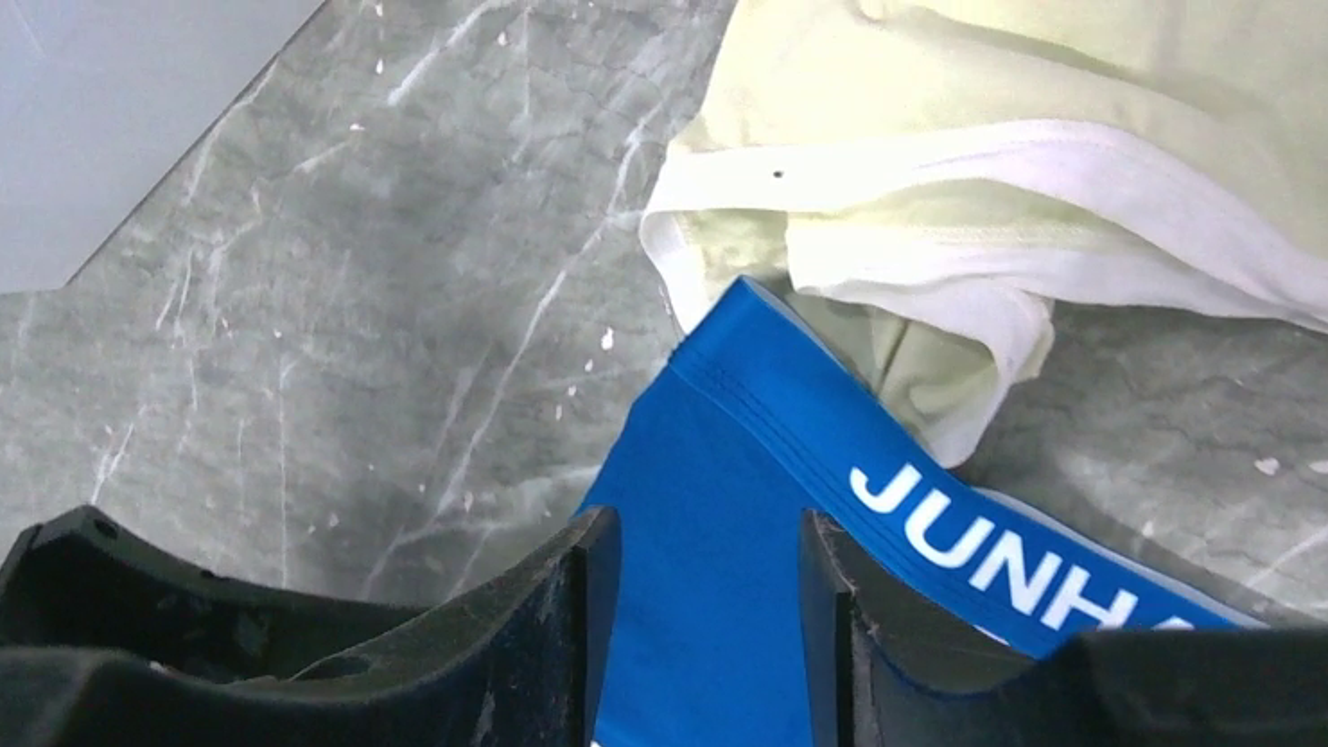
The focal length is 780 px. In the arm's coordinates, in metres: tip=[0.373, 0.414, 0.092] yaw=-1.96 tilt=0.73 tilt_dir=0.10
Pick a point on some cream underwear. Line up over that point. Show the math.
Cream underwear: pixel (1077, 126)
Going straight down, the gripper lands at: (800, 455)
Error right in the picture ≈ 0.058 m
Error up in the picture ≈ 0.074 m
Picture right, in the arm's axes = (cos(yaw), sin(yaw)) = (cos(-1.96), sin(-1.96)) = (-0.379, -0.925)
Picture up, in the arm's axes = (-sin(yaw), cos(yaw)) = (0.925, -0.379)
Move = error right × picture right + error up × picture up = 0.058 × (-0.379, -0.925) + 0.074 × (0.925, -0.379) = (0.046, -0.082) m
Target = tip + move = (0.373, 0.414) + (0.046, -0.082) = (0.419, 0.332) m
Length of the move = √(0.046² + (-0.082)²) = 0.094 m
Lined up already (within 0.02 m)? 0.094 ≥ 0.02, so no
